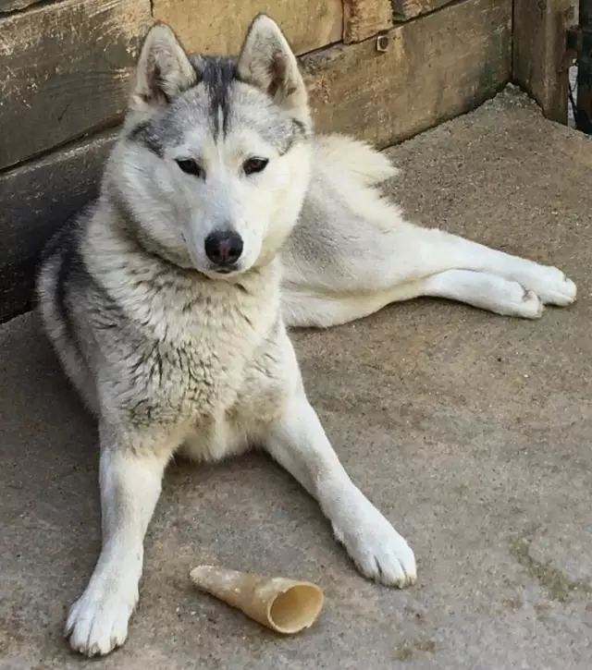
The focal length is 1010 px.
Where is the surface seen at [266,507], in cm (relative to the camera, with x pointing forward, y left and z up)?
(244, 7, -42)

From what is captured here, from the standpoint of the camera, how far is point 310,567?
2.25 m

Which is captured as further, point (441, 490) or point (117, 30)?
point (117, 30)

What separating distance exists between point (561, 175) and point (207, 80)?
200 cm

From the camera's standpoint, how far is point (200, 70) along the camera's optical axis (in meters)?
2.32

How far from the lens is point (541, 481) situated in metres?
2.48

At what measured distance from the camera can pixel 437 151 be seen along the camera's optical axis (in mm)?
4035

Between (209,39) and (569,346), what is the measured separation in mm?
1552

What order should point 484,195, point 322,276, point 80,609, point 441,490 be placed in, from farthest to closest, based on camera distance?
point 484,195
point 322,276
point 441,490
point 80,609

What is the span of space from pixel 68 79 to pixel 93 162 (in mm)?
289

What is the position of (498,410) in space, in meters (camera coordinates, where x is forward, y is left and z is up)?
(2.75, -0.55, -0.21)

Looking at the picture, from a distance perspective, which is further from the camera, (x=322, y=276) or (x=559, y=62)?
(x=559, y=62)

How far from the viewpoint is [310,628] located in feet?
6.85

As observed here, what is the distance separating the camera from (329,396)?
2840 millimetres

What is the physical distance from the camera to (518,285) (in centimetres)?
312

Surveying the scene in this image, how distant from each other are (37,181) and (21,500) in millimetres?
1071

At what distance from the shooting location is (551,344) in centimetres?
300

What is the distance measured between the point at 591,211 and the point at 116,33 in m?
1.78

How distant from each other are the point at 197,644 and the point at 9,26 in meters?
1.79

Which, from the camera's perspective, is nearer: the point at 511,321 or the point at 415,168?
the point at 511,321

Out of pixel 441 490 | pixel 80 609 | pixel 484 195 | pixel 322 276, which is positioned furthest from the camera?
pixel 484 195

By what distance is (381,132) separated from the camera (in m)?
4.03

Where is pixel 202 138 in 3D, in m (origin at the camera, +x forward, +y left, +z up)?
(2.19, 0.20, 0.43)
